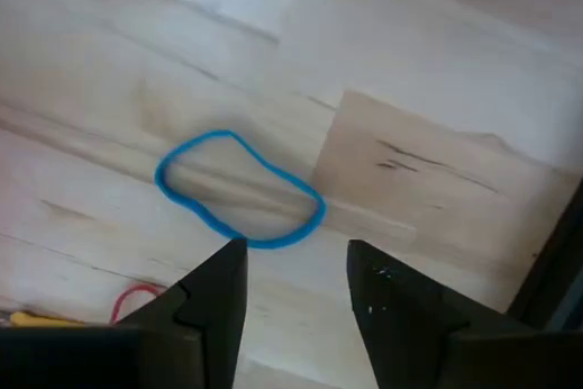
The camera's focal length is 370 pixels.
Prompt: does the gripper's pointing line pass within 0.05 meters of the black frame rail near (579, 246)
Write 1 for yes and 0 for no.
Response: 0

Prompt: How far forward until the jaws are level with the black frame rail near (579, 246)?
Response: about 3.3 centimeters

